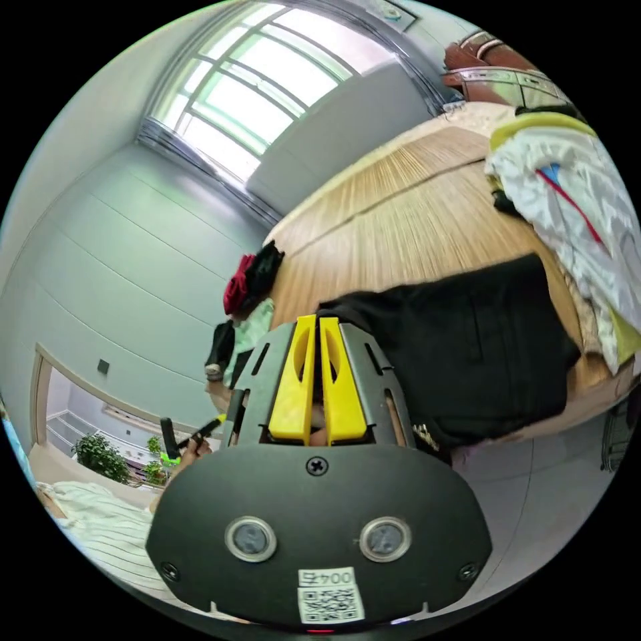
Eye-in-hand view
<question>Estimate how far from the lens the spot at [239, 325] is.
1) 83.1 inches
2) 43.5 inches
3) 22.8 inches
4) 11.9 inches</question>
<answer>2)</answer>
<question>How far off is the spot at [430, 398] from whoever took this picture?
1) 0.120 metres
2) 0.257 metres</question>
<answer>2)</answer>
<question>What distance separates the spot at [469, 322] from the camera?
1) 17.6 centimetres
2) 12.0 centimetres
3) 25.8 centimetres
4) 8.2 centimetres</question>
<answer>3)</answer>
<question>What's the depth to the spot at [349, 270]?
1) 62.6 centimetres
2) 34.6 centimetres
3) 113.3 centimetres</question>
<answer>1)</answer>
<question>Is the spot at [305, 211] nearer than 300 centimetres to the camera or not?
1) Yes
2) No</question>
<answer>1)</answer>
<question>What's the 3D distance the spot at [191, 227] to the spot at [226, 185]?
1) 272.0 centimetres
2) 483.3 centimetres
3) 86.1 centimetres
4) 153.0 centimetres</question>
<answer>3)</answer>
